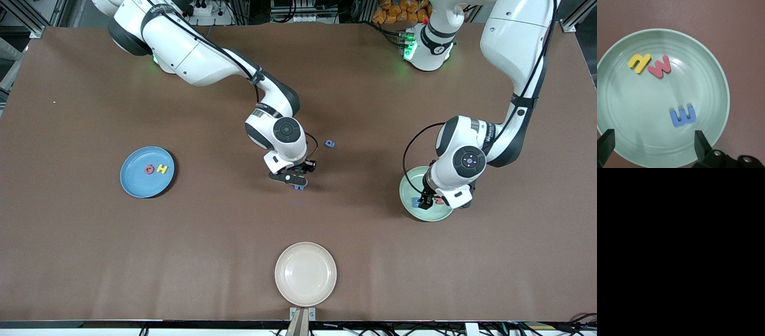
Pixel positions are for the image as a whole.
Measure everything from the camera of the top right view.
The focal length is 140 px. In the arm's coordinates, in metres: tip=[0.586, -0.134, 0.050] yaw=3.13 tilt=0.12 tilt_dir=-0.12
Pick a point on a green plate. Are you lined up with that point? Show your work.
Green plate: pixel (620, 115)
Going straight down, the gripper lands at: (660, 122)
Gap right in the image: about -0.066 m
Gap up in the image: about 0.010 m
Image right, in the arm's axes = (cos(yaw), sin(yaw)) = (cos(3.13), sin(3.13)) = (-1.000, 0.012)
Image up, in the arm's axes = (-sin(yaw), cos(yaw)) = (-0.012, -1.000)
Move = gap right * image right + gap up * image up = -0.066 * (-1.000, 0.012) + 0.010 * (-0.012, -1.000) = (0.066, -0.011) m
New position = tip + move = (0.586, -0.134) + (0.066, -0.011) = (0.652, -0.145) m
Distance to move = sqrt(0.066^2 + (-0.011)^2) = 0.067 m
Lined up (within 0.02 m)? 0.067 >= 0.02, so no
